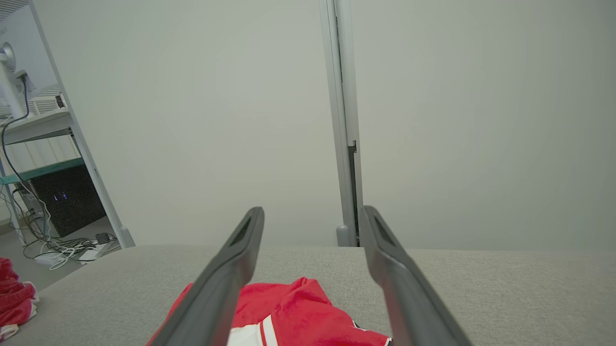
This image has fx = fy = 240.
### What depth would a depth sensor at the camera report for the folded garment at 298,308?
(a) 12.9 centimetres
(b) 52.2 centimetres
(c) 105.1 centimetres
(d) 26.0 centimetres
(d) 26.0 centimetres

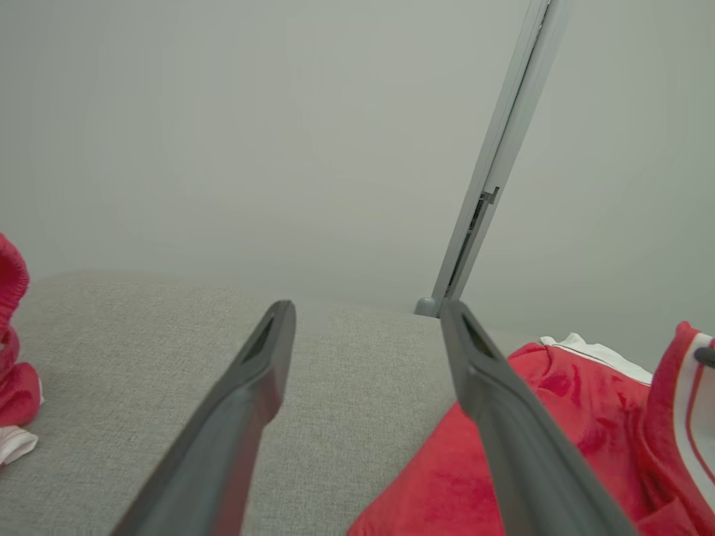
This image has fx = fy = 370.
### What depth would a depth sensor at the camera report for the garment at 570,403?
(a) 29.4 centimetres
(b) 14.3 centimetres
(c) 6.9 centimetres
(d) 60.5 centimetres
(a) 29.4 centimetres

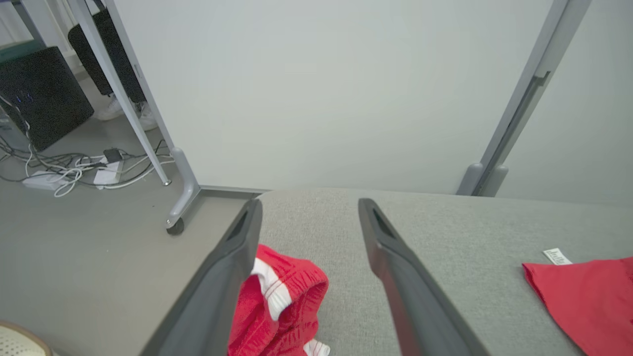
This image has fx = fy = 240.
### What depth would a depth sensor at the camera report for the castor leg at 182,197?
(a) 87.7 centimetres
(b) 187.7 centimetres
(a) 87.7 centimetres

